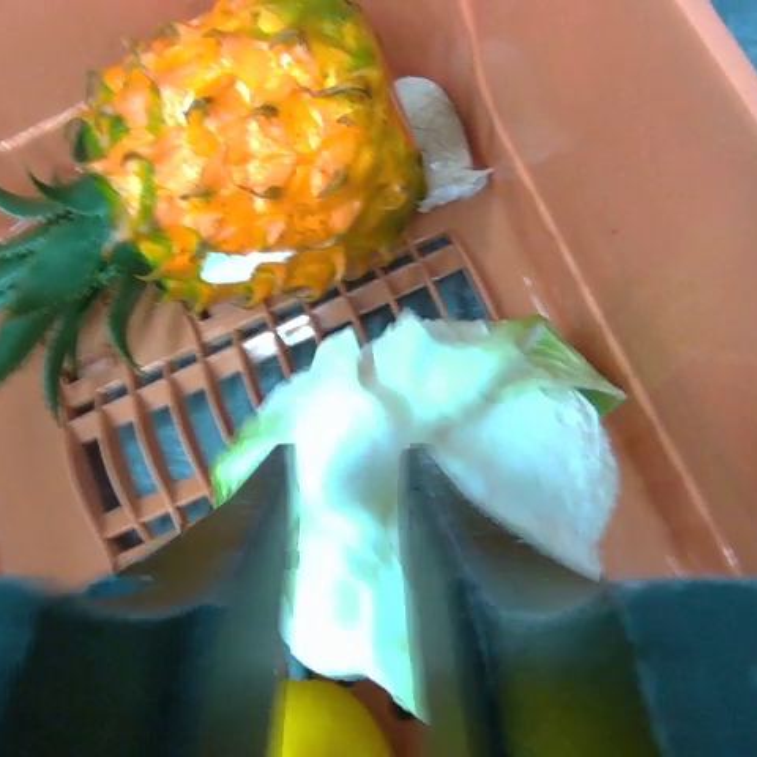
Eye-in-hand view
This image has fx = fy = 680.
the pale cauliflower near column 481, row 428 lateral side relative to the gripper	right
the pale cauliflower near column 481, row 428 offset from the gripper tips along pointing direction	0.6 cm
